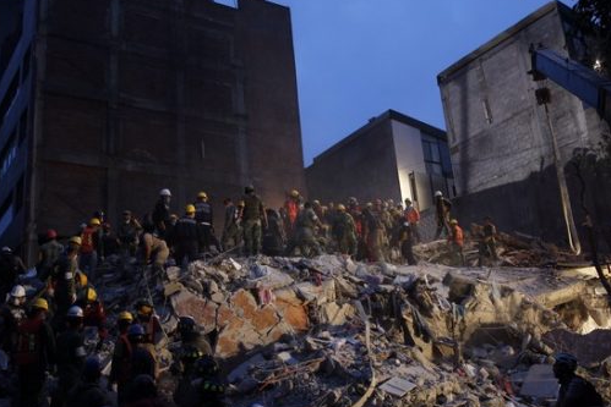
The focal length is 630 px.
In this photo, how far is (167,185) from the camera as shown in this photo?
24.0 meters

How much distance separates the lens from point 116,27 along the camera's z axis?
81.9ft

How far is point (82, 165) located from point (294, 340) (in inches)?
562

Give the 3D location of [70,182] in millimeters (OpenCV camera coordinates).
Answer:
(-8091, -712, 22046)

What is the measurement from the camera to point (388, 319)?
12.2 m

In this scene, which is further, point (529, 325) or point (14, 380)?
point (529, 325)

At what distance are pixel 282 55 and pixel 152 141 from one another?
25.4 feet

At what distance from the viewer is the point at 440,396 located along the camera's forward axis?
918 cm

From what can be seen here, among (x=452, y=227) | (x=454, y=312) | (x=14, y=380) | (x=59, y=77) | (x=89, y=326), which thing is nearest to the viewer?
(x=14, y=380)

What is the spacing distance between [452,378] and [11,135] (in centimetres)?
2087

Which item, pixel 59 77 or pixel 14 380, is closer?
pixel 14 380

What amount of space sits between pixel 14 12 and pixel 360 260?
74.9ft

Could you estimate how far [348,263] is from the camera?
14.5 meters

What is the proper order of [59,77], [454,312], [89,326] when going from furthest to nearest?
[59,77] → [454,312] → [89,326]

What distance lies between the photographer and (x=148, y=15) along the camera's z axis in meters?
25.9

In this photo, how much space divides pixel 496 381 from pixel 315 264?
15.7ft

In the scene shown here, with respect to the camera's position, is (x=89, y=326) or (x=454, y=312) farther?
(x=454, y=312)

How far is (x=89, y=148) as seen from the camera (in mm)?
22931

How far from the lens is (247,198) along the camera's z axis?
47.6 feet

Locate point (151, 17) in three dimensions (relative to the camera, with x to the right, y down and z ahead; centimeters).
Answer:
(-625, -754, 2597)

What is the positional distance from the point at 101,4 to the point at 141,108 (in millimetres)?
4334

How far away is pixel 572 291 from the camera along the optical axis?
1577cm

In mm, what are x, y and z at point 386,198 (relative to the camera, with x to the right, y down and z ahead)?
(3834, -229, 29948)
